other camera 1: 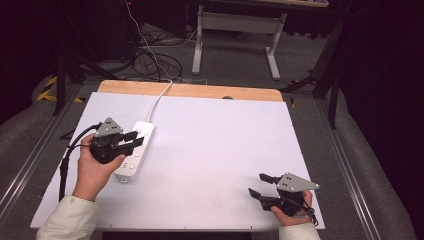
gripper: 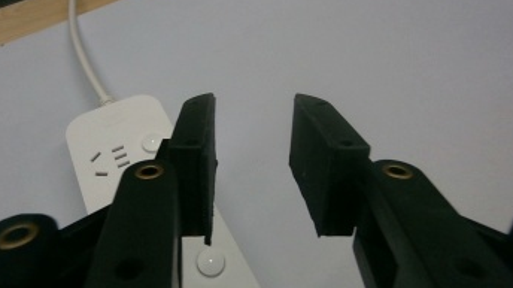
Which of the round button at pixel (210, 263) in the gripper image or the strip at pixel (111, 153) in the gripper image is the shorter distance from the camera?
The round button.
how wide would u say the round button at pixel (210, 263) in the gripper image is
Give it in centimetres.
1.4 cm.
